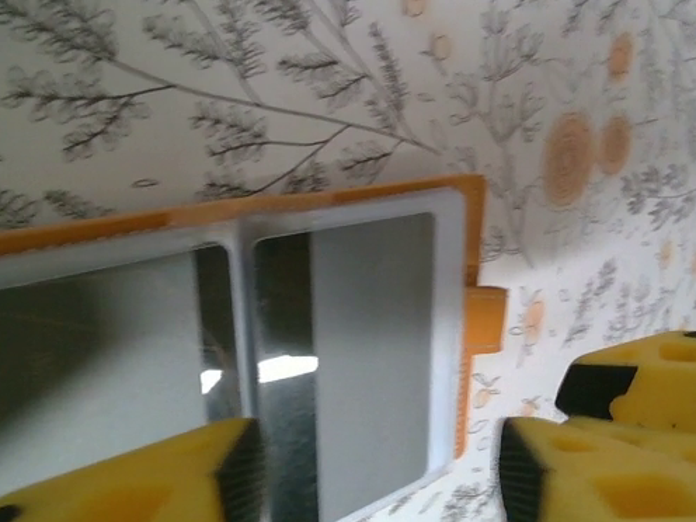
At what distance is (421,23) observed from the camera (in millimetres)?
153

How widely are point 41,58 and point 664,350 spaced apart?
0.518ft

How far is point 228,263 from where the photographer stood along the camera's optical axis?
11.9 centimetres

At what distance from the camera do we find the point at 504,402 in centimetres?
22.8

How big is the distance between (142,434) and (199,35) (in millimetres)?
85

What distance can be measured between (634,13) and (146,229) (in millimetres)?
228

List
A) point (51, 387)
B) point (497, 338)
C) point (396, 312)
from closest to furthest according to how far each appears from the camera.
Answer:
point (51, 387) < point (396, 312) < point (497, 338)

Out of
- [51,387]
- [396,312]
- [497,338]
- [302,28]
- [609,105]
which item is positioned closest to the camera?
[51,387]

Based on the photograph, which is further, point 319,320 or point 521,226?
point 521,226

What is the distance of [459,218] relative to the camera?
16.4cm

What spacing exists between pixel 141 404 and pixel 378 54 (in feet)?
0.342

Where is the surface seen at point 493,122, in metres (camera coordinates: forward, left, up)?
(0.183, -0.050, 0.047)

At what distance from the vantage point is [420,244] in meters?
0.154

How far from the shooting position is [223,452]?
0.256 feet

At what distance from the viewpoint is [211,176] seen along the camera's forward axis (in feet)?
0.407

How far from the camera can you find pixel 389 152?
0.157m

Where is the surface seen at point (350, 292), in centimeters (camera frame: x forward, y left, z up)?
(14.3, -0.1, -0.8)

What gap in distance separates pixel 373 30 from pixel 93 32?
0.232ft

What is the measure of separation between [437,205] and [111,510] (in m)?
0.112

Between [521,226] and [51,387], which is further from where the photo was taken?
[521,226]

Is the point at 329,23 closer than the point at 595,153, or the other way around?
the point at 329,23

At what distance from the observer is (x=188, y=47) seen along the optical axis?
4.50 inches

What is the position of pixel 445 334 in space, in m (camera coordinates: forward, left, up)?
(0.170, -0.031, -0.023)
